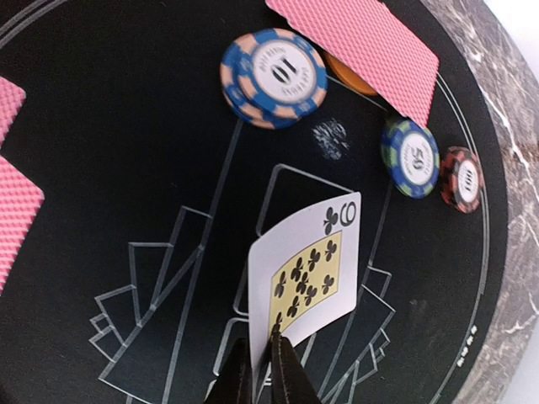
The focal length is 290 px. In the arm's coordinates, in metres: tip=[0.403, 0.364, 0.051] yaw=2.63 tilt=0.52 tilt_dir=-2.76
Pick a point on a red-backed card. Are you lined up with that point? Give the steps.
Red-backed card: at (358, 31)
Spot straight below the gripper: (240, 316)
Error right in the image ≈ 0.061 m
Error up in the image ≈ 0.139 m
Image right, in the arm's axes = (cos(yaw), sin(yaw)) = (cos(2.63), sin(2.63)) = (-0.872, 0.490)
Image up, in the arm's axes = (-sin(yaw), cos(yaw)) = (-0.490, -0.872)
Move = error right × image right + error up × image up = 0.061 × (-0.872, 0.490) + 0.139 × (-0.490, -0.872) = (-0.121, -0.091) m
New position = tip + move = (0.403, 0.364) + (-0.121, -0.091) = (0.282, 0.273) m
Length of the move = √((-0.121)² + (-0.091)²) = 0.151 m
Lined up (within 0.02 m)? 0.151 ≥ 0.02, so no
